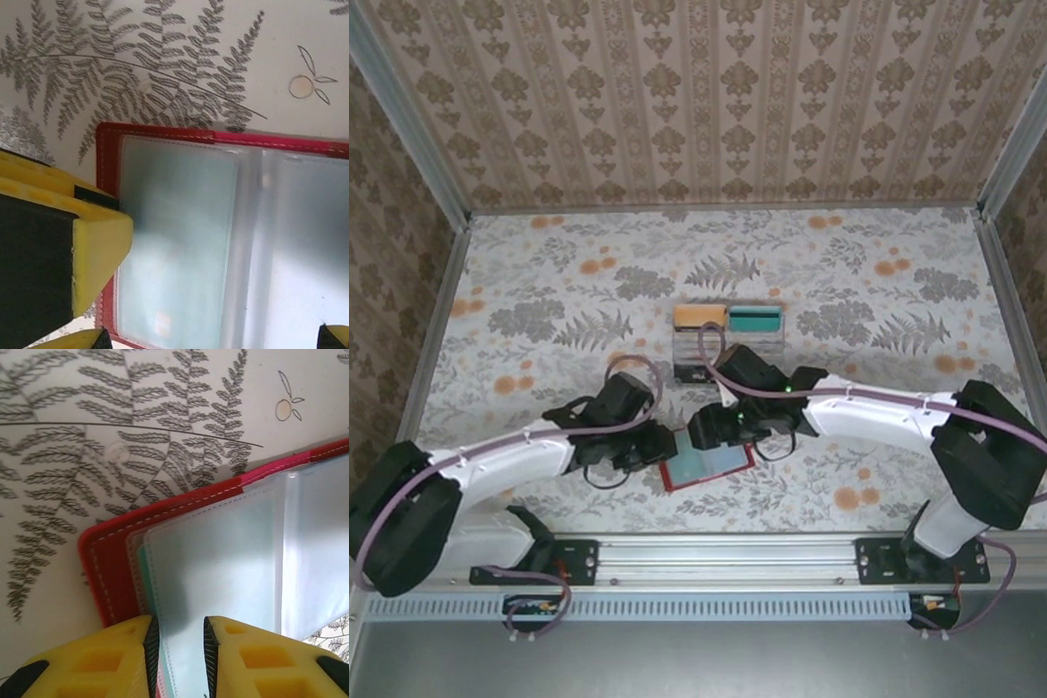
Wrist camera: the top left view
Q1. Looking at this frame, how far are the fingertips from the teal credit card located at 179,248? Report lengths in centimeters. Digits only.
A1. 6.8

